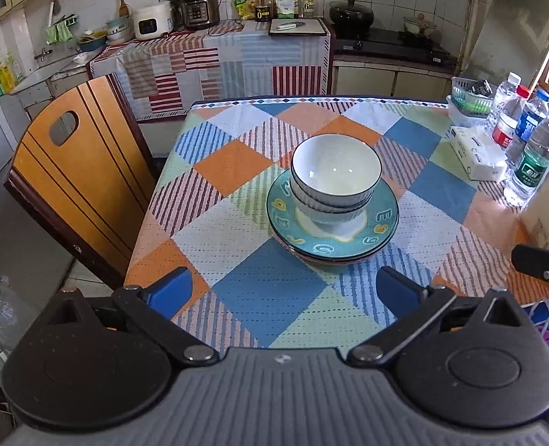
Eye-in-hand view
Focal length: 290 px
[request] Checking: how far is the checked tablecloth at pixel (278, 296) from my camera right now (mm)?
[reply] I'd say 391 millimetres.
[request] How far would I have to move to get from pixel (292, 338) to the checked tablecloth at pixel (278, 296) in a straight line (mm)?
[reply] 65 millimetres
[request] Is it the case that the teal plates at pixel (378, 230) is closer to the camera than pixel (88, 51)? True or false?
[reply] true
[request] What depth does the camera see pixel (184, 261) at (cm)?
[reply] It's roughly 43.3 centimetres from the lens.
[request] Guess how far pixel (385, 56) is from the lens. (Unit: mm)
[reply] It's about 1270 millimetres away.
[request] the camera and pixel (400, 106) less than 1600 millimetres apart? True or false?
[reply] true
